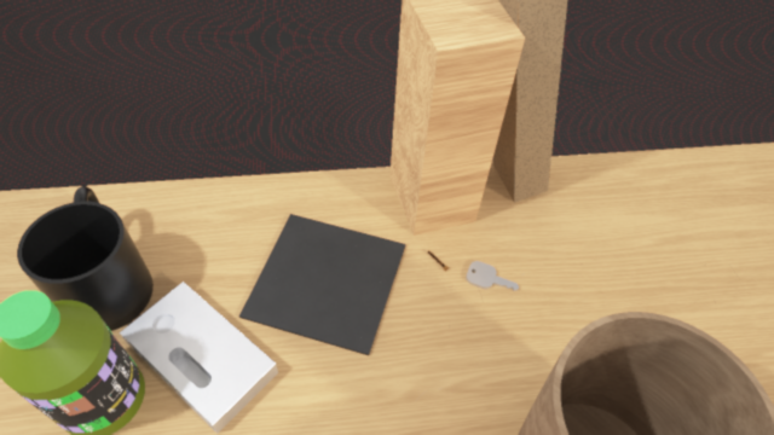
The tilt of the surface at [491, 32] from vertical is 90°.
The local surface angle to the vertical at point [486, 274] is 90°.
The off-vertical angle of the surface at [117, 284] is 0°.
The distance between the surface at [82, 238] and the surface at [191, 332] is 12 centimetres.
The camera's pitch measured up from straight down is 37°.
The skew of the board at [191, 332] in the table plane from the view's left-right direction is 40°.
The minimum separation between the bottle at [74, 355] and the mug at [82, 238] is 2 centimetres.
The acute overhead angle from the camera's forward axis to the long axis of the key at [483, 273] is 70°.
